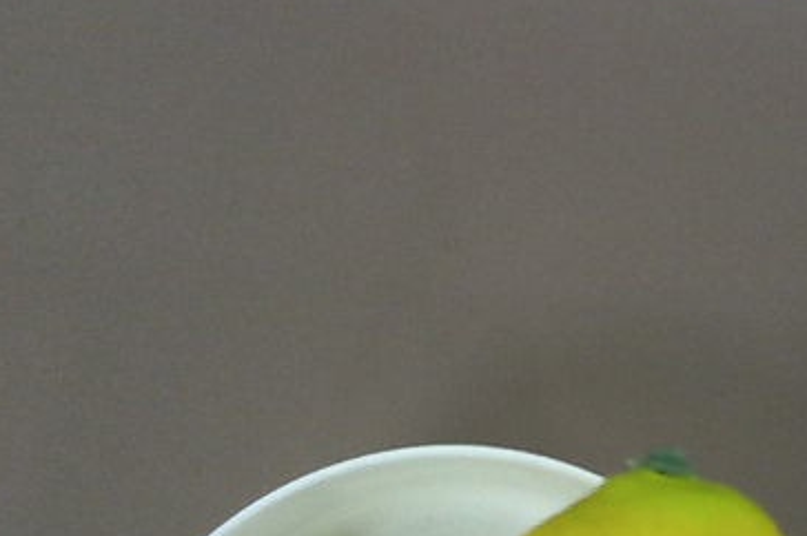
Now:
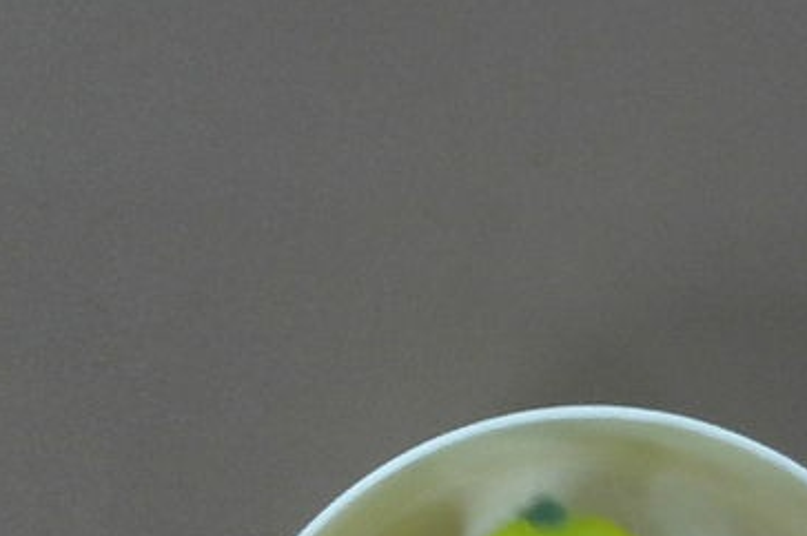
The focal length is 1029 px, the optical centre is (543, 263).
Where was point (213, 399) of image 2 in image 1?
[120, 460]
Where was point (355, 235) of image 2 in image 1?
[267, 309]
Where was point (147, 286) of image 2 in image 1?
[63, 348]
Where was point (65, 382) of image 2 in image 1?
out of view
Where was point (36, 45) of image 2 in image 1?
out of view
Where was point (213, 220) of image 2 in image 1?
[132, 287]
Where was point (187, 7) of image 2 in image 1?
[121, 84]
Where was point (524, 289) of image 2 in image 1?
[424, 367]
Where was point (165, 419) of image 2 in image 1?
[71, 477]
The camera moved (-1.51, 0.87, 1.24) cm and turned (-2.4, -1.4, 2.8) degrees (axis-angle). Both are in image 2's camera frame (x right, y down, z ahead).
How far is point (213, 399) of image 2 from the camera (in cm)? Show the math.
Match in image 1: (120, 460)
Lens distortion: small
Without the rotation = (120, 460) rotated by (2.4, 1.4, -2.8) degrees = (161, 433)
Disparity in x = 161 - 213 = -52 px
Pixels from centre = 161 - 543 = -382 px
Depth = (focal length × move right - pixels from centre × move ahead) / disparity = (1029 × (-1.51) - (-382) × 1.24) / (-52) = (-1553.79 - (-473.68)) / (-52) = -1080.11 / (-52) = 20.8 cm
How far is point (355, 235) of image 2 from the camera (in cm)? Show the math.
Match in image 1: (267, 309)
Lens distortion: small
Without the rotation = (267, 309) rotated by (2.4, 1.4, -2.8) degrees = (296, 278)
Disparity in x = 296 - 355 = -59 px
Pixels from centre = 296 - 543 = -247 px
Depth = (focal length × move right - pixels from centre × move ahead) / disparity = (1029 × (-1.51) - (-247) × 1.24) / (-59) = (-1553.79 - (-306.28)) / (-59) = -1247.51 / (-59) = 21.1 cm
